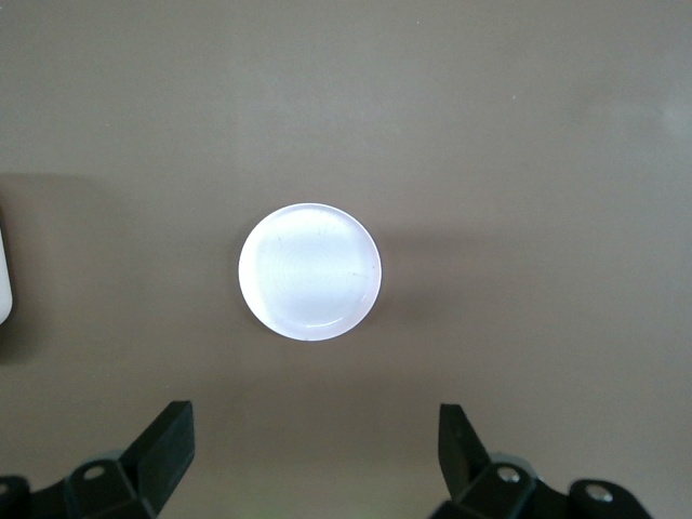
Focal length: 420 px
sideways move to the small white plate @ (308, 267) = Left 4 cm
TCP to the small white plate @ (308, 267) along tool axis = 40 cm
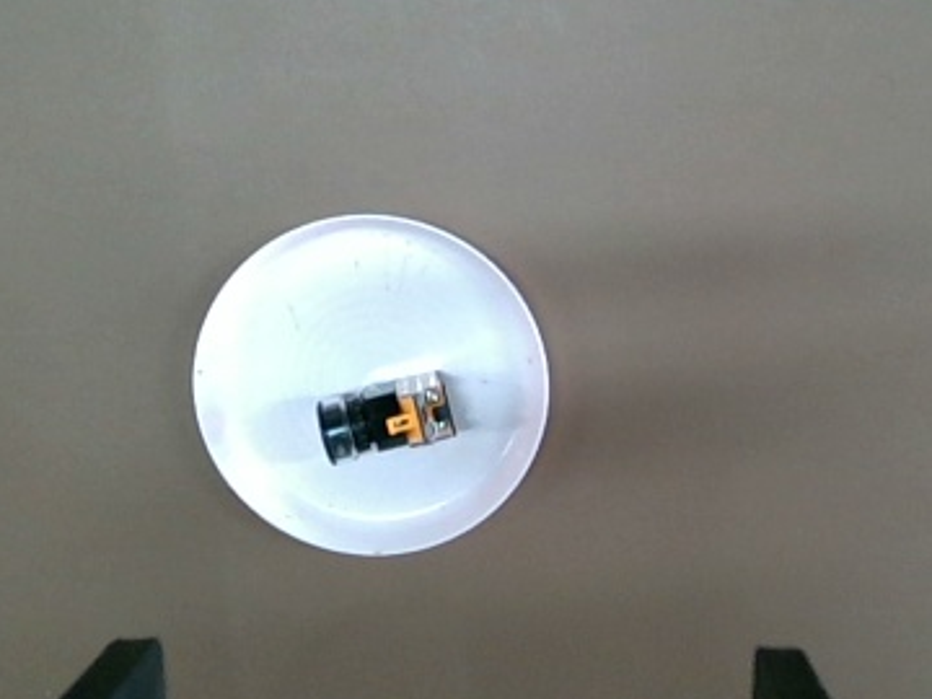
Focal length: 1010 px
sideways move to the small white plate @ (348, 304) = Left 8 cm
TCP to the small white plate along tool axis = 37 cm
